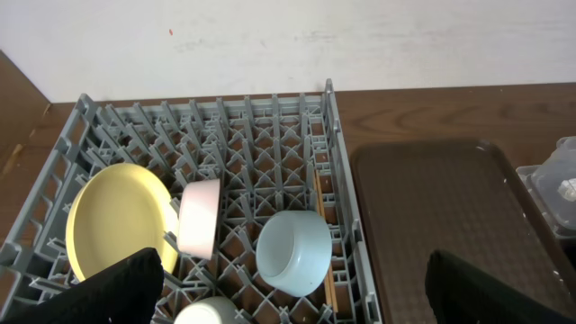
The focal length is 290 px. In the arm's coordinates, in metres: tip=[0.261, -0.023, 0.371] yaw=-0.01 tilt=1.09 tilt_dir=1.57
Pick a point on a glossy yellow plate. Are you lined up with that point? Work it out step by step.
Glossy yellow plate: at (122, 215)
Where the gripper would land if it went straight down: below the picture
Gap right in the picture ≈ -0.232 m
Gap up in the picture ≈ 0.147 m
Picture right, in the arm's axes = (cos(yaw), sin(yaw)) = (cos(-0.01), sin(-0.01)) = (1.000, -0.010)
Picture up, in the arm's axes = (-sin(yaw), cos(yaw)) = (0.010, 1.000)
Move = gap right * picture right + gap up * picture up = -0.232 * (1.000, -0.010) + 0.147 * (0.010, 1.000) = (-0.231, 0.149) m
Target = tip + move = (0.261, -0.023) + (-0.231, 0.149) = (0.030, 0.126) m
Distance to move = sqrt((-0.231)^2 + 0.149^2) = 0.275 m
Lined up (within 0.02 m)? 0.275 >= 0.02, so no
